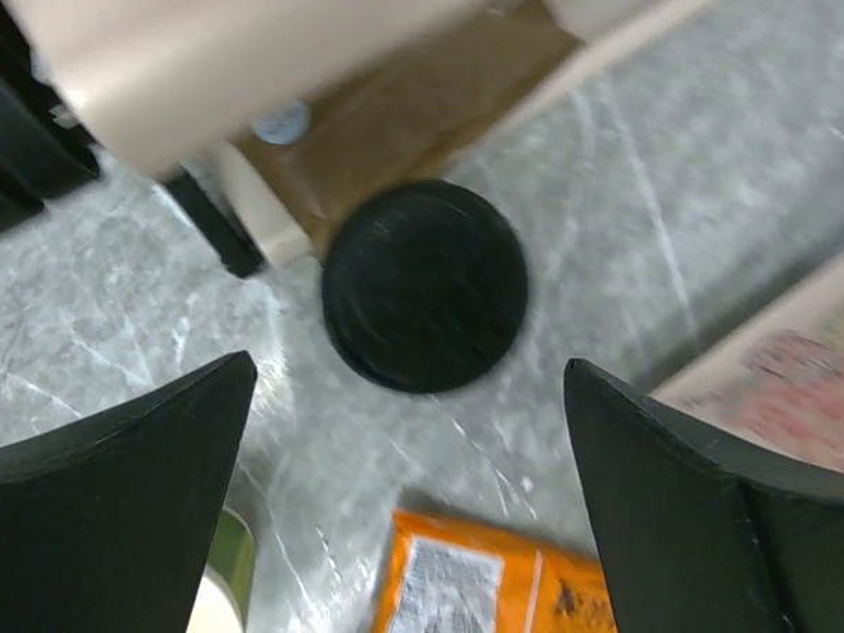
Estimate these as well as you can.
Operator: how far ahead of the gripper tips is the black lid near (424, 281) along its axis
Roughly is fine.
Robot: Approx. 63 millimetres
